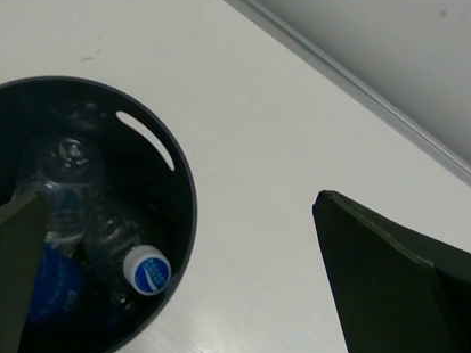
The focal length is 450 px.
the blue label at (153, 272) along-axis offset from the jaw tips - 5 centimetres
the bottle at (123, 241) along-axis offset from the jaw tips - 8 centimetres
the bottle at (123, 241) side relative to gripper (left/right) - Left
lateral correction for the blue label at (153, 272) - Left 2 centimetres
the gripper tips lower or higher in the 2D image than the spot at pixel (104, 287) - Higher
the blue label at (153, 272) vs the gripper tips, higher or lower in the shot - Lower
